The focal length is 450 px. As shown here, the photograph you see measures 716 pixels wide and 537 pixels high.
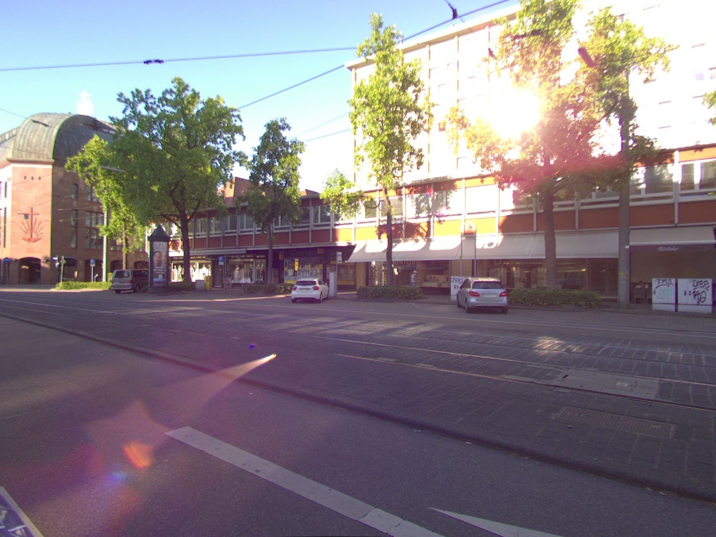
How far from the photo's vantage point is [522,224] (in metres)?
27.8

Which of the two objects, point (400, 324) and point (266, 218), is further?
point (266, 218)

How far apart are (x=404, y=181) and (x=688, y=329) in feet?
67.2

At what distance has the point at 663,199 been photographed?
23848mm

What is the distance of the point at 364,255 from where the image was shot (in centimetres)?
3366

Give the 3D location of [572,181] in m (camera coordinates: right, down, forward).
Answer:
(9.28, -3.70, 19.90)

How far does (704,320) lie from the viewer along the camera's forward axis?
16.6 metres

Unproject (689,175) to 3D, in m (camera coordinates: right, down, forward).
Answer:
(19.89, -5.45, 27.94)

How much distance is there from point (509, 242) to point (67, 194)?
59388 millimetres

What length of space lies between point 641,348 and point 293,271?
113 feet

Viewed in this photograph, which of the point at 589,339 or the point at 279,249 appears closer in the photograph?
the point at 589,339

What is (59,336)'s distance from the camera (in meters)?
9.65

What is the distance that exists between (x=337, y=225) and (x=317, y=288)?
11.3 metres

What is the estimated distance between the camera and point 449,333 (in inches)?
413

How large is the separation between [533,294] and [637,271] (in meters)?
8.43

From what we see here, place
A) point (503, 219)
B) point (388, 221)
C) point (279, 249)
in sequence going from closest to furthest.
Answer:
point (503, 219), point (388, 221), point (279, 249)

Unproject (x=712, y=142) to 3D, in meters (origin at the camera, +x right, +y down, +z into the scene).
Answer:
(17.25, -5.98, 22.70)

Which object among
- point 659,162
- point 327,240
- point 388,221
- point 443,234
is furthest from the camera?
point 327,240

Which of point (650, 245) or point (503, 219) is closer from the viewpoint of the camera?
point (650, 245)

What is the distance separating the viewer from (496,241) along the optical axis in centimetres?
2852

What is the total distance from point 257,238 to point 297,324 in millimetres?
30469

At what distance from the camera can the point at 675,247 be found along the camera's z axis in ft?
71.2

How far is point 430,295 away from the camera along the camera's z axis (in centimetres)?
3120
